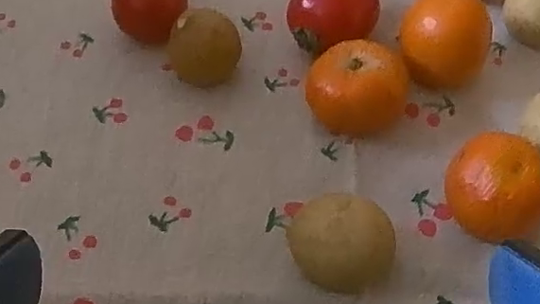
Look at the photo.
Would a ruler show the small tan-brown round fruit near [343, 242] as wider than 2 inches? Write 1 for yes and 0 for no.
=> 0
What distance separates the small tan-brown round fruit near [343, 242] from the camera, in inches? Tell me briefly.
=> Close to 7.7 inches.
